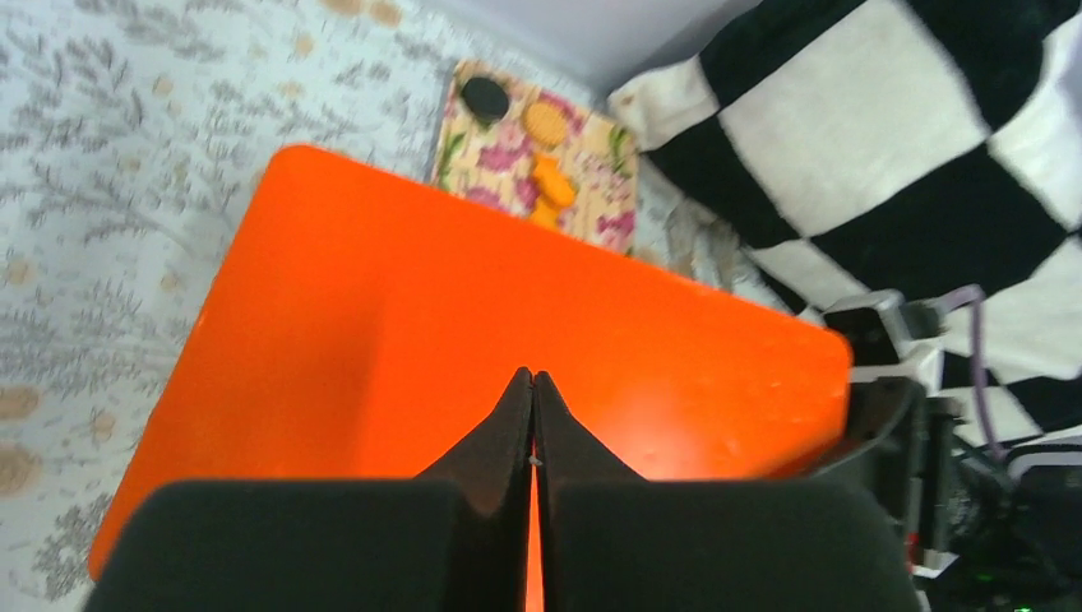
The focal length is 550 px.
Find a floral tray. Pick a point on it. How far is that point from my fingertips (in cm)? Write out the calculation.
Where the fingertips would meet: at (535, 381), depth ≈ 14.9 cm
Floral tray: at (482, 152), depth ≈ 51.5 cm
Forward = object depth - fingertip depth = 51.5 - 14.9 = 36.6 cm
Right of the fingertips ≈ -5.5 cm
Down from the fingertips ≈ -16.9 cm
Total distance = √(forward² + right² + down²) = √(36.6² + (-5.5)² + (-16.9)²) = 40.7 cm
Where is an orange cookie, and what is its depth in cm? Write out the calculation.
Position in the image: (542, 115)
Opposite edges: (528, 106), (563, 140)
Apparent size = √((563 - 528)² + (140 - 106)²) = 49 px
Actual size ≈ 4.8 cm
Depth = focal length · actual size / apparent size = 550 · 4.8 / 49 = 53.9 cm
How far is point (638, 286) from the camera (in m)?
0.27
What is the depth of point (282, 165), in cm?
22.4
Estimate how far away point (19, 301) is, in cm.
33.3
